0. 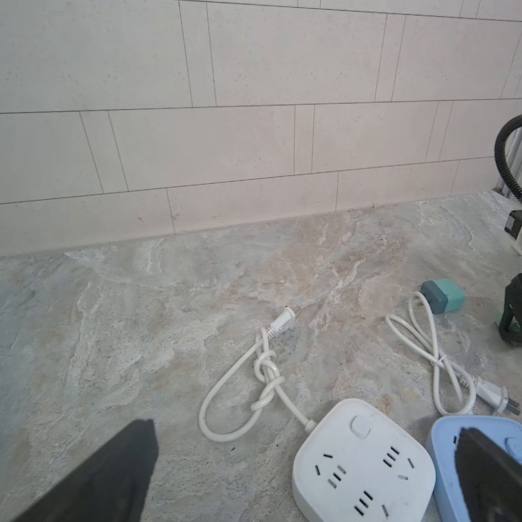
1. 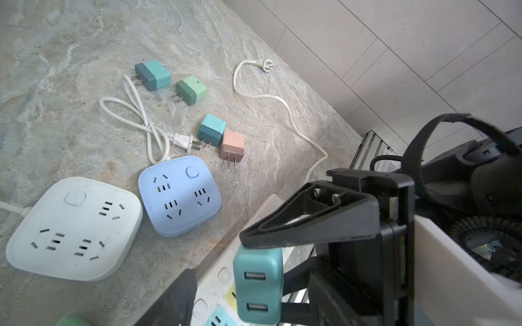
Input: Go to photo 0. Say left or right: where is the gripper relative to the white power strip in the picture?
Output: left
